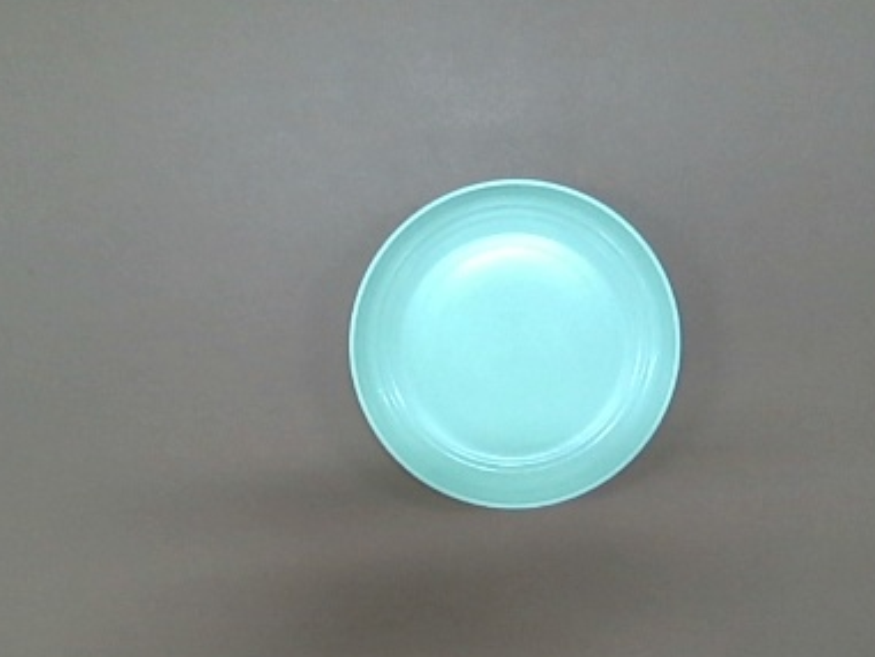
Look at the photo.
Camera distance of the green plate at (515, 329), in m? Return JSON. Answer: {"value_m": 0.550}
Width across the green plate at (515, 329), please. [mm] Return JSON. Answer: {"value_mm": 196}
